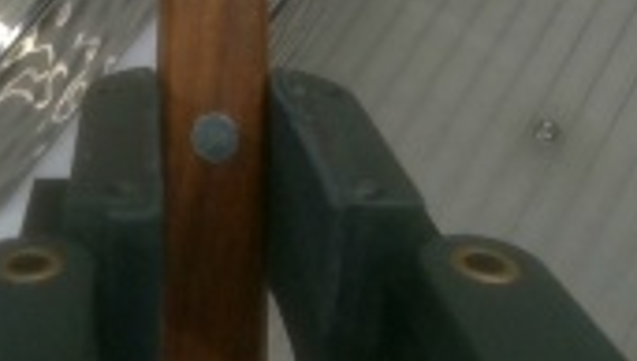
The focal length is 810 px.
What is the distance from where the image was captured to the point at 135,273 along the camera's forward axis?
0.228 ft

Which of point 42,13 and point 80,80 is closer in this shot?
point 42,13

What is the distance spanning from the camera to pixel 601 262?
0.843 ft

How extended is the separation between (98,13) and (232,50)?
128 mm

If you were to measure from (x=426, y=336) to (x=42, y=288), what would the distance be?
0.03 metres

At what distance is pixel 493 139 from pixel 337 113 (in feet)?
0.59

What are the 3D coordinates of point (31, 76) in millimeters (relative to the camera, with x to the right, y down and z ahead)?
(-69, -25, 185)

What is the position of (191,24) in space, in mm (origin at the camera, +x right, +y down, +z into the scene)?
(-13, -17, 84)

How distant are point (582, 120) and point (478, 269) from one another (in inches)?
8.04

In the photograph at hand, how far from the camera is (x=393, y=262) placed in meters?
0.08

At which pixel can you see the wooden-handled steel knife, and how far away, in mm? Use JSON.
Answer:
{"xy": [210, 5], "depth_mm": 85}

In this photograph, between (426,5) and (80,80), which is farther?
(426,5)

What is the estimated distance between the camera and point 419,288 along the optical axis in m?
0.07

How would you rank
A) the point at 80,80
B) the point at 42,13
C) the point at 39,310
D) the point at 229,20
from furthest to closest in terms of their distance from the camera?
the point at 80,80
the point at 42,13
the point at 229,20
the point at 39,310

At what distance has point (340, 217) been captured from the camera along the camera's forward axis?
2.88 inches

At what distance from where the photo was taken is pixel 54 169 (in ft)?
0.76

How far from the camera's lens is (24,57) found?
0.568 ft

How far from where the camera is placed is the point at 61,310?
61mm
